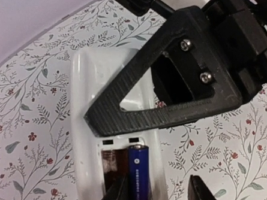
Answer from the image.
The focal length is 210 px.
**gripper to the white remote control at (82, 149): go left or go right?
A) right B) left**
B)

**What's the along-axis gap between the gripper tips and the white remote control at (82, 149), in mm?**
7 mm

